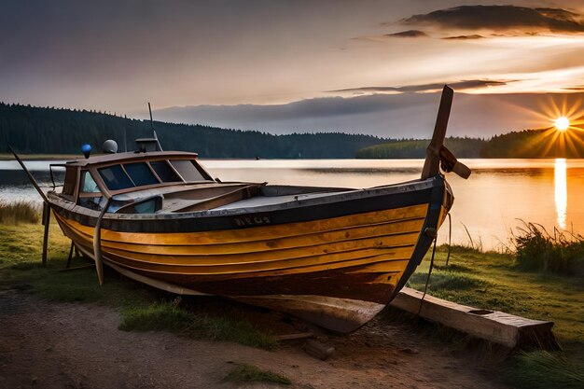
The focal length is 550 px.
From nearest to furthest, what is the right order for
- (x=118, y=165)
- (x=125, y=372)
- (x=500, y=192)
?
(x=125, y=372), (x=118, y=165), (x=500, y=192)

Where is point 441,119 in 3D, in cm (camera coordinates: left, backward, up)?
(-173, -631, 86)

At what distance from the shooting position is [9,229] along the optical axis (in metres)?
15.4

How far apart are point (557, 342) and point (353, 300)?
2.65 metres

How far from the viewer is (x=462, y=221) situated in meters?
32.2

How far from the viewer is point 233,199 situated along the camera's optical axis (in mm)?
9836

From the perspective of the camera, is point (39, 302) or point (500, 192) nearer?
point (39, 302)

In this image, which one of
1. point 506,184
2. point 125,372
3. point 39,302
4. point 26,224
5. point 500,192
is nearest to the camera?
point 125,372

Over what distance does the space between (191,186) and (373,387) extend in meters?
5.91

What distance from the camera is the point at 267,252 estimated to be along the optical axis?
22.6ft

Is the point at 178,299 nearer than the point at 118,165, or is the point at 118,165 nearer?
the point at 178,299

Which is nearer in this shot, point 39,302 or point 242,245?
point 242,245

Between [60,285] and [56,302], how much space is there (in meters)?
1.04

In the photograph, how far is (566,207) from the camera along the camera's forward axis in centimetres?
3878

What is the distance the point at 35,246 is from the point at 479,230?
71.2 ft

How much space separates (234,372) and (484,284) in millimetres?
6159

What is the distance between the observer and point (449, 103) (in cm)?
634

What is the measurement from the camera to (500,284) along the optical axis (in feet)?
34.4

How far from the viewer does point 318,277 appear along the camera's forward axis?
686cm

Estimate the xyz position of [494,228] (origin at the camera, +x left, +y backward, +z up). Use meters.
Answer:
(-10.93, -29.52, -1.81)

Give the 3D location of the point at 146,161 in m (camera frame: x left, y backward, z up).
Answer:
(2.84, -10.73, 0.64)

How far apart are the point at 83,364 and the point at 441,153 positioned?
183 inches

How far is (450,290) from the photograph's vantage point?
980cm
